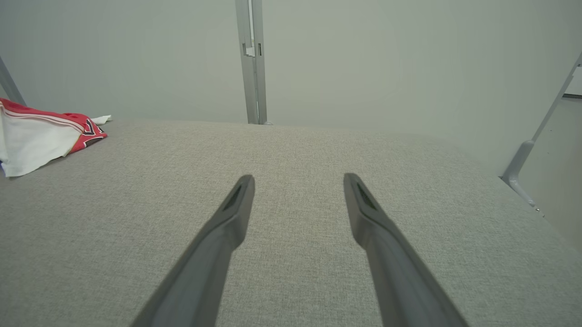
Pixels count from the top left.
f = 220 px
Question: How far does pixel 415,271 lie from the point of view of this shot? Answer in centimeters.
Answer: 6.2

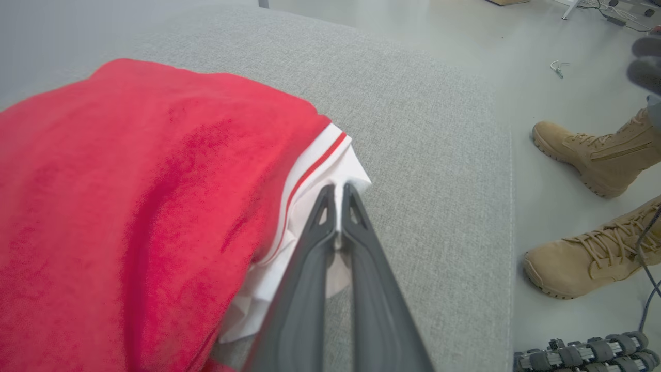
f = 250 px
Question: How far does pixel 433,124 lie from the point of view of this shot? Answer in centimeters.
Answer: 23.2

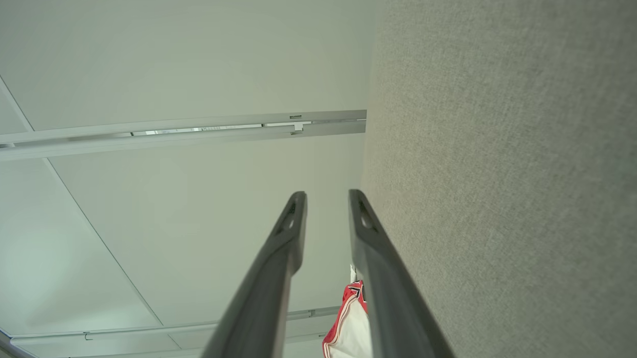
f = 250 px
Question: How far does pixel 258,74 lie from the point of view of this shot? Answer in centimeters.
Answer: 69.1

